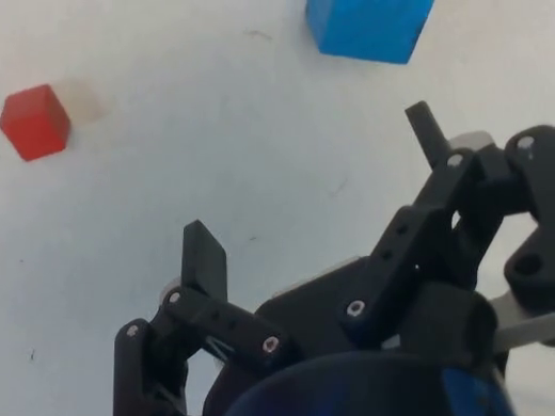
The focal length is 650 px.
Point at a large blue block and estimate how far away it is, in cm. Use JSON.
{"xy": [368, 26], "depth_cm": 31.8}
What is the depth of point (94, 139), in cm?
41.6
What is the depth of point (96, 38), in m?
0.369
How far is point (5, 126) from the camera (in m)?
0.370
